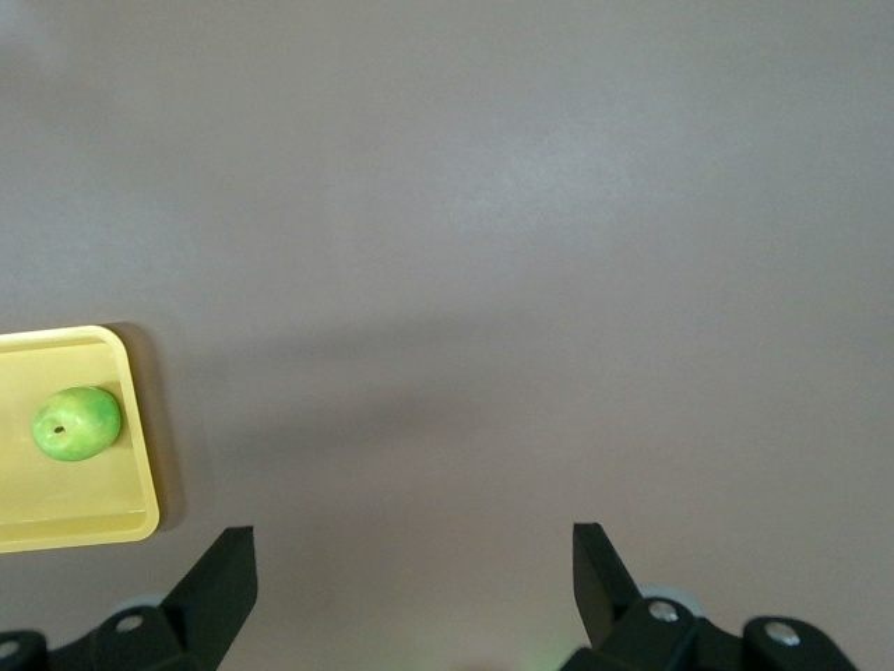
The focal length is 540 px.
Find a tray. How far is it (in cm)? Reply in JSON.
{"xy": [98, 499], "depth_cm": 66.6}
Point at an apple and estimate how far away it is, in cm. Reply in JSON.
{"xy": [76, 425], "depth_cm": 58.1}
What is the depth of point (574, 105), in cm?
57.2
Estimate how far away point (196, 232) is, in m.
0.61
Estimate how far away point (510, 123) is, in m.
0.58
